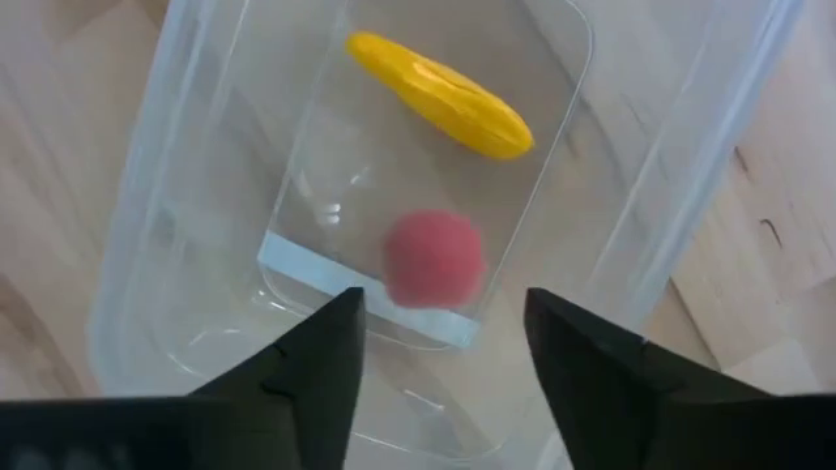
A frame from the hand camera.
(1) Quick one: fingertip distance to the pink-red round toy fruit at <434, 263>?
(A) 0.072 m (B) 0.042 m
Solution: B
